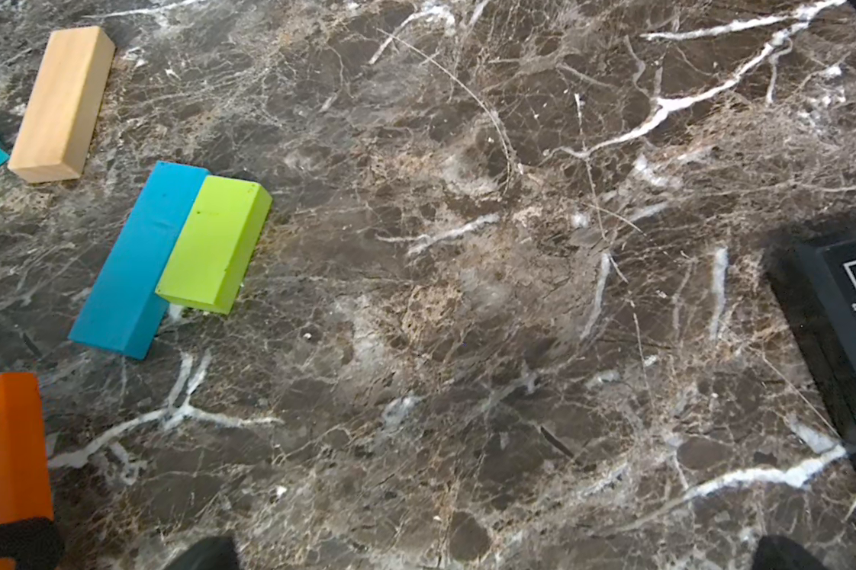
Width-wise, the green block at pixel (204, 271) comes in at 3.5 cm.
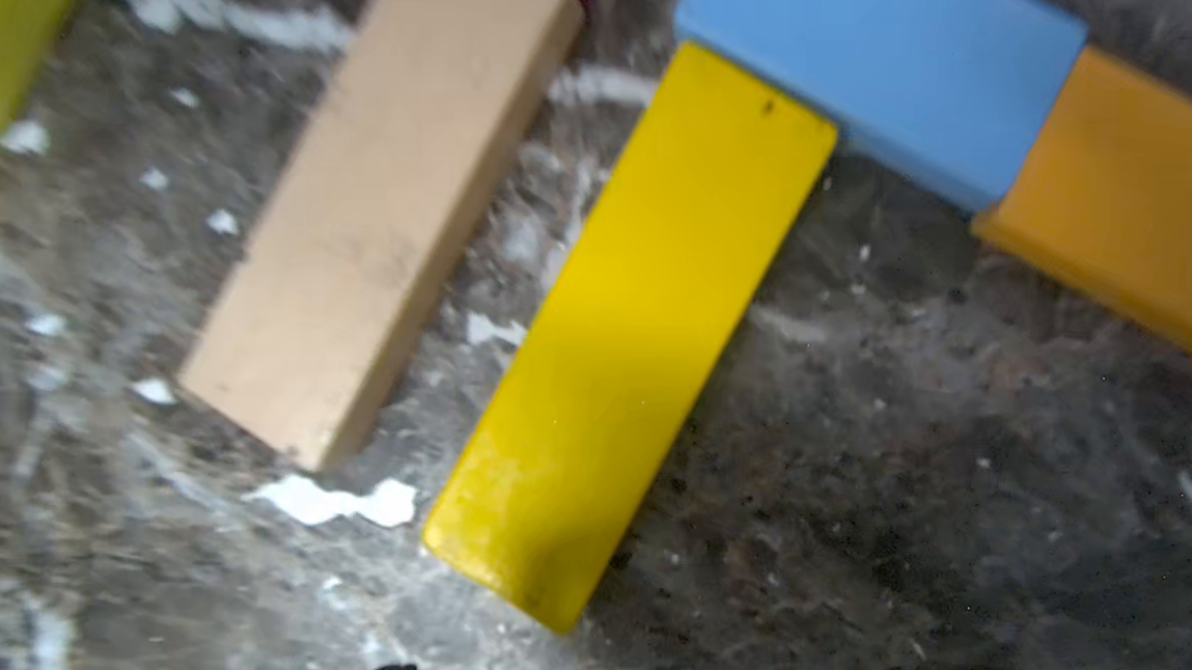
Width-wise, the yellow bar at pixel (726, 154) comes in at 2.9 cm.
